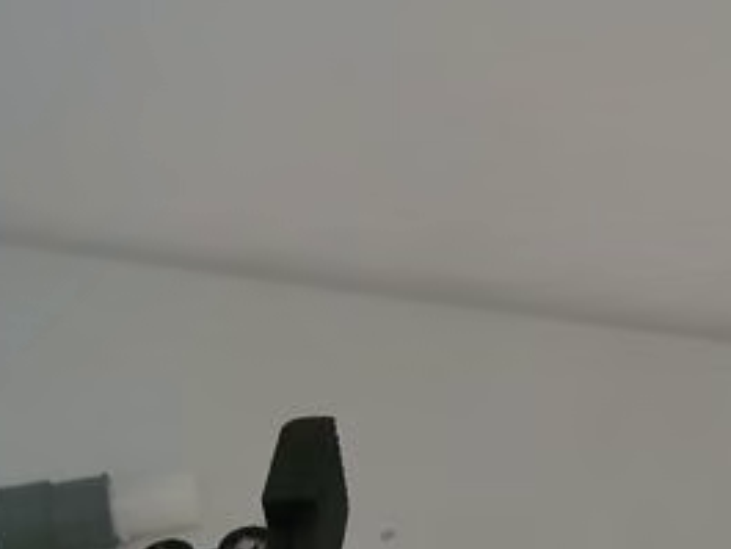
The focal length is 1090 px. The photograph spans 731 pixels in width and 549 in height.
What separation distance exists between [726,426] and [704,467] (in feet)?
0.108

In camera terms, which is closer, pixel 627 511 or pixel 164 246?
pixel 627 511

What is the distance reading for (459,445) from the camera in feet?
1.475

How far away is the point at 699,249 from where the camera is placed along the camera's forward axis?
508mm

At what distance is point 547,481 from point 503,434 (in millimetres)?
35

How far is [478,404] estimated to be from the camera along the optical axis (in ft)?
1.557

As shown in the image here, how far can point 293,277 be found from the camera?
0.586m

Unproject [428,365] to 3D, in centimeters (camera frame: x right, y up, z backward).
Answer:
(3.0, -4.2, -50.3)

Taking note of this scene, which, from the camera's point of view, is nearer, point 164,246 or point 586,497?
point 586,497

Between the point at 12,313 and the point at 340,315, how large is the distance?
0.527 ft

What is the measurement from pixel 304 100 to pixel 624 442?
22.1 centimetres

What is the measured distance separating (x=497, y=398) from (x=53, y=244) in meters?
0.287

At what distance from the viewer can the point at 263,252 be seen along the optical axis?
0.584 m

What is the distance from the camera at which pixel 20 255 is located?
0.624 metres

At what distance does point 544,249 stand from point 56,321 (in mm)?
240

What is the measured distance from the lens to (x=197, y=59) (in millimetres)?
542

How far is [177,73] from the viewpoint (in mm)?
551

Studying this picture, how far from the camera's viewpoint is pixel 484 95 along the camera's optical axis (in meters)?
0.498

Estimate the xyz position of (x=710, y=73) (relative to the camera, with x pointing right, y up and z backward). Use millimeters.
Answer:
(150, 88, -461)

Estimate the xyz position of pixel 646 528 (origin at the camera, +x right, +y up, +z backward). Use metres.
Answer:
(0.107, -0.097, -0.400)
